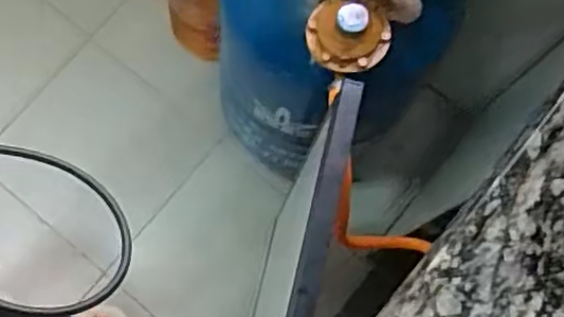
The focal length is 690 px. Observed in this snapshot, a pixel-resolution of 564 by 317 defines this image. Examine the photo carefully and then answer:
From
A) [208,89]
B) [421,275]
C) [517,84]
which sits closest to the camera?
[421,275]

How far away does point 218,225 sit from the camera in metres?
1.285

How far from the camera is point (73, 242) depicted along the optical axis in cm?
121.6

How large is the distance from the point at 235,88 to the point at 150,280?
45.0cm

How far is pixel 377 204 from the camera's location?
1292 millimetres

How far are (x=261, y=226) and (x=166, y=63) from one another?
1.254 feet

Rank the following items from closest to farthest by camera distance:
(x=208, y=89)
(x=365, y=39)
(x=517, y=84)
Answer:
(x=365, y=39) < (x=517, y=84) < (x=208, y=89)

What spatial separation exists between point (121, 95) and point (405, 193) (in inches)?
23.32

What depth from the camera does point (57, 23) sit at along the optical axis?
141.8 centimetres

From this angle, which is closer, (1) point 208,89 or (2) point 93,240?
(2) point 93,240

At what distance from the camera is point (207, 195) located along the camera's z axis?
131.0 centimetres

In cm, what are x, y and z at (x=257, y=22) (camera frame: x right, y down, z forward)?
(-3.2, -16.8, 87.7)

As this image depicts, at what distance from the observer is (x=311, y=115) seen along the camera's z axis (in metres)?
0.921

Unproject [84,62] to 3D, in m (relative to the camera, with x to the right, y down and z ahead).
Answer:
(-0.407, -0.197, 1.408)

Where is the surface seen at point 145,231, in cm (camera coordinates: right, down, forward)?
(-26.3, 14.0, 130.3)

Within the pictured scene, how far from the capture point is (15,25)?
55.68 inches

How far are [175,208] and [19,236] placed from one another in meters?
0.292

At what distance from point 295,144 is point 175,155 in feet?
1.276

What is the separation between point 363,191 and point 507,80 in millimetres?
313

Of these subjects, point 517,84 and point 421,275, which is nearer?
point 421,275

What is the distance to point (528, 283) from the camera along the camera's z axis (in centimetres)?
49.2

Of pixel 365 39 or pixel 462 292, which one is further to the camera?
pixel 365 39

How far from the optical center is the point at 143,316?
1199 mm
